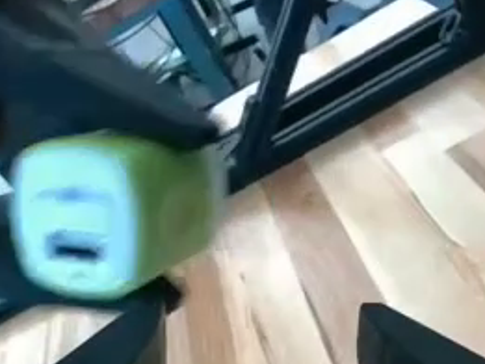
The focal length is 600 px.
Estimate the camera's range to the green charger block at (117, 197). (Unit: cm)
About 11.0 centimeters
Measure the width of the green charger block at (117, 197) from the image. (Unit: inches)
About 1.7 inches
